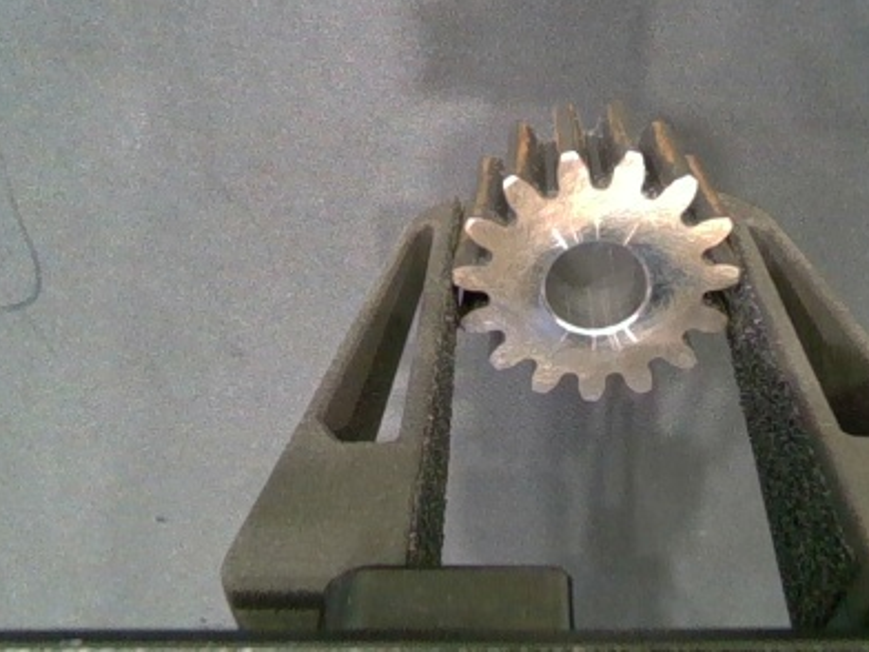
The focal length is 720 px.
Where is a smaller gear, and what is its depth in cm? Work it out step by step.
Position in the image: (595, 280)
Endpoints: (481, 331), (697, 184)
Apparent size = sqrt((697 - 481)**2 + (331 - 184)**2) = 261 px
True size ~ 3.8 cm
Distance from the camera = focal length * true size / apparent size = 720 * 3.8 / 261 = 10.5 cm
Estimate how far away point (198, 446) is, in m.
0.23
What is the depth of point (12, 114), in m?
0.19
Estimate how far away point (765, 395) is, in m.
0.09
